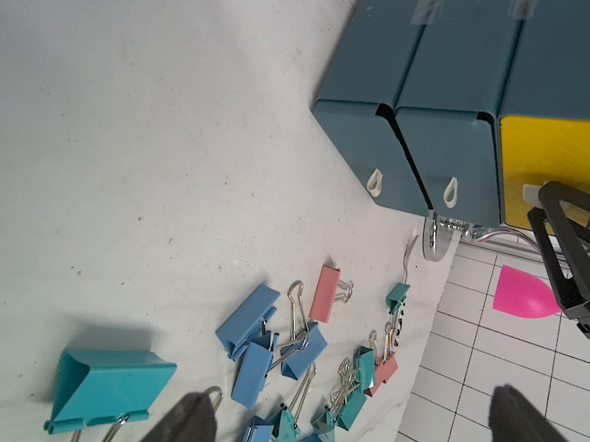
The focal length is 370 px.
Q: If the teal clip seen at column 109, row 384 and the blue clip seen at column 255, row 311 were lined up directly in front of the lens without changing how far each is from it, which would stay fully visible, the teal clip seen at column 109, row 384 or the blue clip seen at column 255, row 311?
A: the teal clip
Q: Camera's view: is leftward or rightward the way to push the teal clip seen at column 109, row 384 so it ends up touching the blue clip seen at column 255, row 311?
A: rightward
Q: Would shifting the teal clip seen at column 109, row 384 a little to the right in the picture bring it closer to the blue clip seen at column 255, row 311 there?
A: yes
